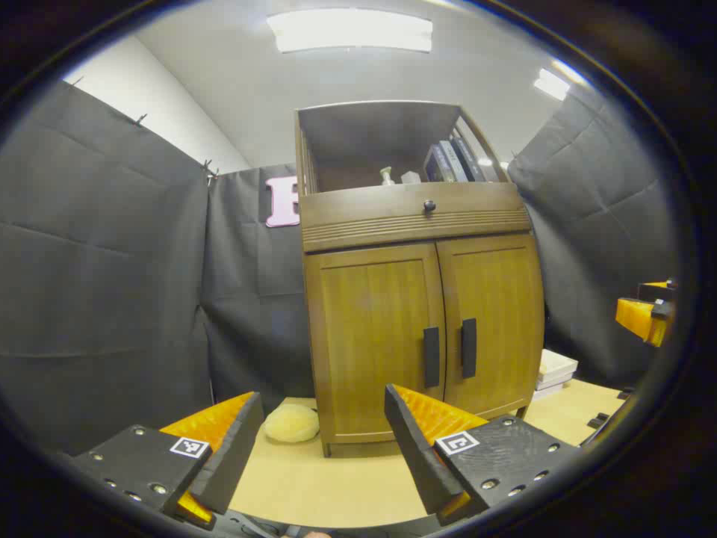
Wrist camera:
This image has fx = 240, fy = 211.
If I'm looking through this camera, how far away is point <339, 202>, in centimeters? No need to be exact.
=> 41 cm, roughly.
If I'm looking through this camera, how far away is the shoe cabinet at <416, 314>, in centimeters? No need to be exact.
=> 39 cm, roughly.
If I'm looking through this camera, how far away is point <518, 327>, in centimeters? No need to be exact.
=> 39 cm, roughly.
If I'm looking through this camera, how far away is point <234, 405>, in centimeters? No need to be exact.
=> 10 cm, roughly.
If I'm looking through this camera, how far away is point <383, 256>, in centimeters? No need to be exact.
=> 40 cm, roughly.
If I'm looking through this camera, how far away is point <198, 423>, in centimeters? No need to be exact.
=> 7 cm, roughly.
